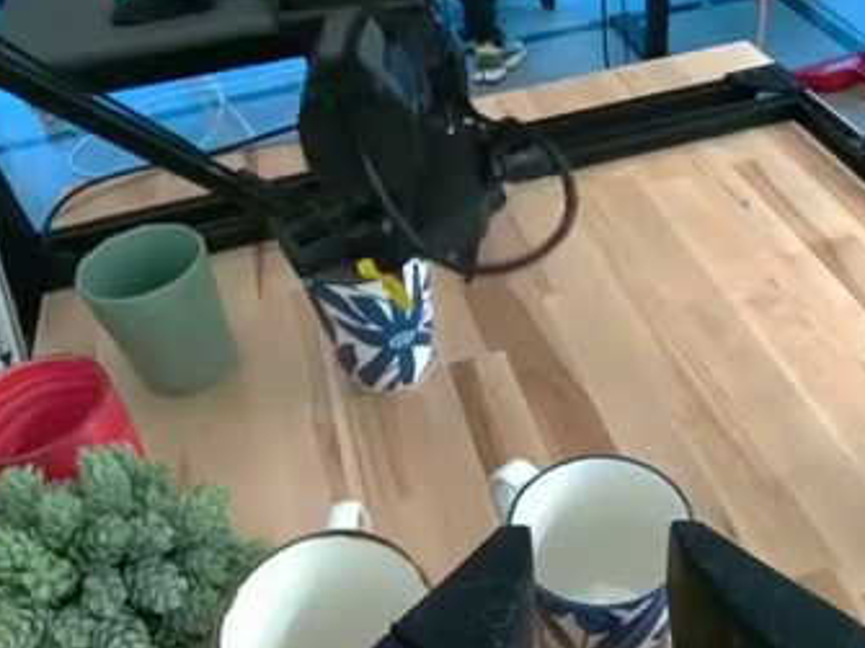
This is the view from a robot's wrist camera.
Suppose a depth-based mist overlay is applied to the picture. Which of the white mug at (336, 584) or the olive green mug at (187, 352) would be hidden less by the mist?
the white mug
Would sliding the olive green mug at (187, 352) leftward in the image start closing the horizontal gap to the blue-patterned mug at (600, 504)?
no
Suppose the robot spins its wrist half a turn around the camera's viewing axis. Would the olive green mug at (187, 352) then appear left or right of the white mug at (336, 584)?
right
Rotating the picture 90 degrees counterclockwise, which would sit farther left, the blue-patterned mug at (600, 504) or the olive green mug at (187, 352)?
the olive green mug
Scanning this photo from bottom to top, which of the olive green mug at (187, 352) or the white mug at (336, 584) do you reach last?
the olive green mug
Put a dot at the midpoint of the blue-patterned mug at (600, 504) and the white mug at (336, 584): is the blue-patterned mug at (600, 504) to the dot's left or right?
right
